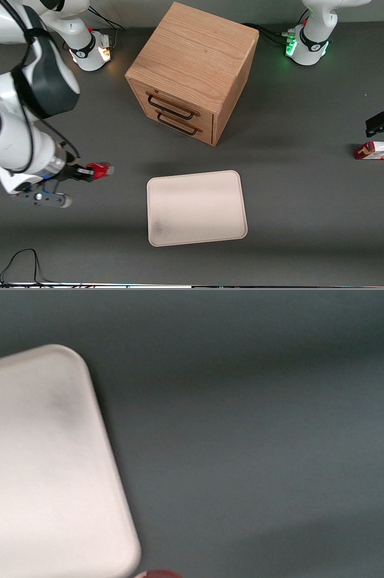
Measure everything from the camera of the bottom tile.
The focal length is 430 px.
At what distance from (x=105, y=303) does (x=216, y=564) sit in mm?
317

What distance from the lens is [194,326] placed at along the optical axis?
0.481 m

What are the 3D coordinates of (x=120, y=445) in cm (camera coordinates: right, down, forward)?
(-8.0, 1.4, 47.3)

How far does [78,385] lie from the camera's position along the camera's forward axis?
1.530 ft

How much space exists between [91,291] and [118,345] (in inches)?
2.57

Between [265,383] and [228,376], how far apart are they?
0.135 ft

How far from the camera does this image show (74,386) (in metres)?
0.467

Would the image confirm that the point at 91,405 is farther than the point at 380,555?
No

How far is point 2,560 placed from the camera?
0.458 meters

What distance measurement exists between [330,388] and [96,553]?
1.054 feet

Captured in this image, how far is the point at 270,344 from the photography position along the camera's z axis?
0.488 metres

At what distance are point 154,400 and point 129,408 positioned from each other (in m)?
0.028

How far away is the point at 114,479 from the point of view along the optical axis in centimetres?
46.8

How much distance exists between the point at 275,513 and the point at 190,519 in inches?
3.83

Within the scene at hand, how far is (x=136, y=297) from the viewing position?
0.475 meters

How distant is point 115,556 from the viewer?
46.7 centimetres

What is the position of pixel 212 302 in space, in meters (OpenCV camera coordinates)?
(0.021, -0.143, 0.483)

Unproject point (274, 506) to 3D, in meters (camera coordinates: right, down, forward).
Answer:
(0.093, 0.082, 0.488)

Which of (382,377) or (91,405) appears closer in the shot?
(91,405)

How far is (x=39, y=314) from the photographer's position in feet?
1.526
